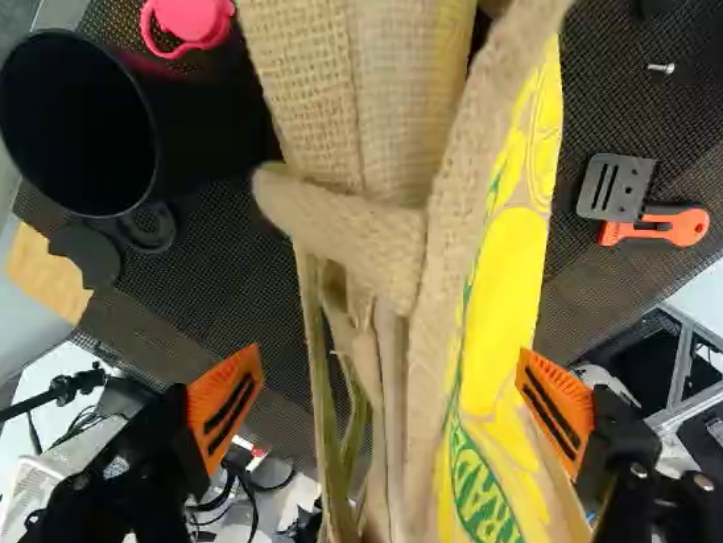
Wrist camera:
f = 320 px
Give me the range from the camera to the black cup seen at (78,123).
206 millimeters.

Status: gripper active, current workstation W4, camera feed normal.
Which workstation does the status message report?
The status message reports workstation W4.

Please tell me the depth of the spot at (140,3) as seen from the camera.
Around 290 millimeters.

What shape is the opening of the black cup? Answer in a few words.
Round, like a circle

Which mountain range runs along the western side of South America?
The Andes run along the western side of South America.

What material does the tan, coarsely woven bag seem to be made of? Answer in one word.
Burlap

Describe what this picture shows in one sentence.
A gripper with two orange fingertips is over a dark mesh surface holding a large tan woven bag with yellow and green printing, a black cup, a pink lid-like item and an orange-handled tool.

